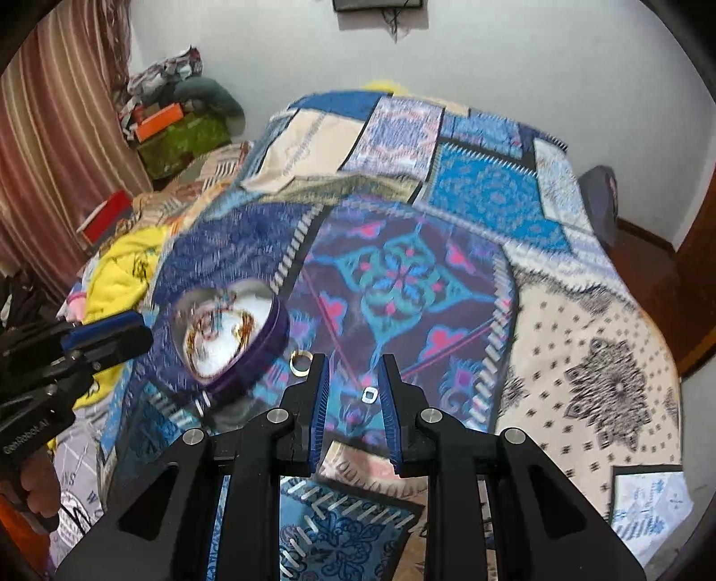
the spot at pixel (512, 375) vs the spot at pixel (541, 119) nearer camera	The spot at pixel (512, 375)
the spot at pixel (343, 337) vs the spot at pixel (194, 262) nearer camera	The spot at pixel (343, 337)
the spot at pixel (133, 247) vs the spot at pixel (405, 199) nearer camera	The spot at pixel (405, 199)
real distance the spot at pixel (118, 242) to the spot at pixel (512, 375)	662 mm
